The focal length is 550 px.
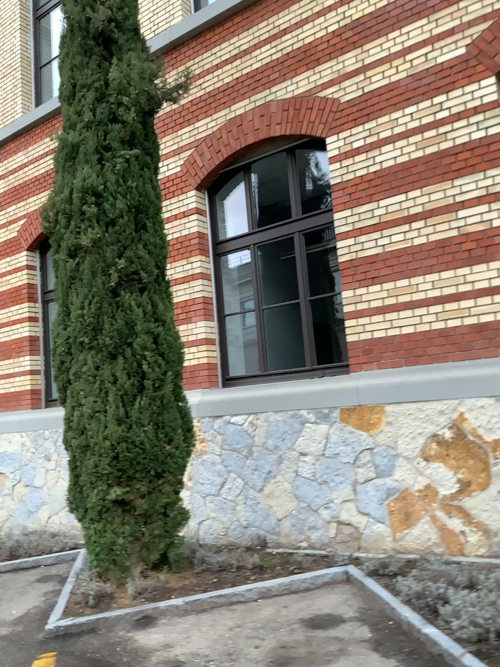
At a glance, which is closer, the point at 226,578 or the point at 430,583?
the point at 430,583

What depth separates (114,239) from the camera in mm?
4613

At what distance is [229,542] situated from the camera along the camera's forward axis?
194 inches

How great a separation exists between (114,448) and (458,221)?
11.3 ft

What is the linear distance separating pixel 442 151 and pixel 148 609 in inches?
174

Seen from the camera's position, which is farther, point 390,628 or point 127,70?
point 127,70

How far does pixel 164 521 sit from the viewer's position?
4652 millimetres

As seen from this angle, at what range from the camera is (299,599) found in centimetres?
402

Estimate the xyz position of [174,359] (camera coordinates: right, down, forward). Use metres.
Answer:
(-0.63, 0.28, 4.72)

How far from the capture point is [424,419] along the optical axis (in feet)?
15.3

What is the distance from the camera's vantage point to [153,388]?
4.59 metres

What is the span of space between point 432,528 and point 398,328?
5.58 ft

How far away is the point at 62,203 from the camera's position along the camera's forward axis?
15.4 feet

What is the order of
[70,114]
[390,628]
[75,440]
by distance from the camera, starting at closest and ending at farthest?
[390,628] < [75,440] < [70,114]

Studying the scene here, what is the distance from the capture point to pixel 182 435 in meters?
4.81

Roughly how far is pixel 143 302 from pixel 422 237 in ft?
8.19

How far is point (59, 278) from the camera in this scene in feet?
15.5

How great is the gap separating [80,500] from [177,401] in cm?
111

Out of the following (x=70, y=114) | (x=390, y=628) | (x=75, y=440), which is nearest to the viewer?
(x=390, y=628)

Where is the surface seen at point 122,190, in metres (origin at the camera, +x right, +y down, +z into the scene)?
(-1.08, -1.16, 4.72)

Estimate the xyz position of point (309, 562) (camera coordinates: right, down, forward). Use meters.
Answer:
(0.51, 1.97, 4.61)

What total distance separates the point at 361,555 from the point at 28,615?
8.76 ft
